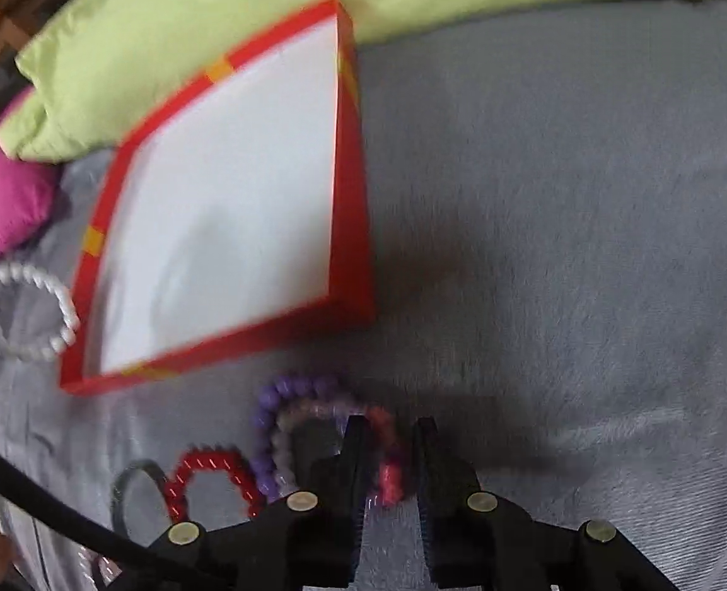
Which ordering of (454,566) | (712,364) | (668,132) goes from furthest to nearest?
1. (668,132)
2. (712,364)
3. (454,566)

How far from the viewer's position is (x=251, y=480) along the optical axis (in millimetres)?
142

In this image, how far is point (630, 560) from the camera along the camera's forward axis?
0.047m

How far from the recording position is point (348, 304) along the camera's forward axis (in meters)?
0.131

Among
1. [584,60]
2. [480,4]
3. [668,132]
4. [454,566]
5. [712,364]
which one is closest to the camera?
[454,566]

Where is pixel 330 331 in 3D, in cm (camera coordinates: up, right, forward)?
(-1.4, -1.3, 15.1)

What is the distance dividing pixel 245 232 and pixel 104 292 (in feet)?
0.560

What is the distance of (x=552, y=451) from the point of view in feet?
0.337

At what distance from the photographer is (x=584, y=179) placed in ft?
0.447

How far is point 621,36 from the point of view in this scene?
0.162 metres

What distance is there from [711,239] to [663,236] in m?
0.023

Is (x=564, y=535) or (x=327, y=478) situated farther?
(x=327, y=478)

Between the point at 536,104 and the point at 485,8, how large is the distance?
4.67 inches

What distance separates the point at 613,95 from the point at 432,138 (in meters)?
0.099

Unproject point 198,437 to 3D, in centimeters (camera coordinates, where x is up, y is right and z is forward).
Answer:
(-6.6, -8.0, 16.6)

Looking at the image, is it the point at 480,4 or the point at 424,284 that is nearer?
the point at 424,284

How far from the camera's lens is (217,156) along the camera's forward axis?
9.70 inches

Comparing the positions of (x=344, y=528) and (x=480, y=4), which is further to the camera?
(x=480, y=4)

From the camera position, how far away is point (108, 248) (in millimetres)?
296

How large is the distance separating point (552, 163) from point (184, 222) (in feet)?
0.707

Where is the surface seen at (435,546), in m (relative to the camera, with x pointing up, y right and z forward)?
(-0.050, 0.014, 0.065)

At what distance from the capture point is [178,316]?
0.200 meters

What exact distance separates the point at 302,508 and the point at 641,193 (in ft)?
0.527
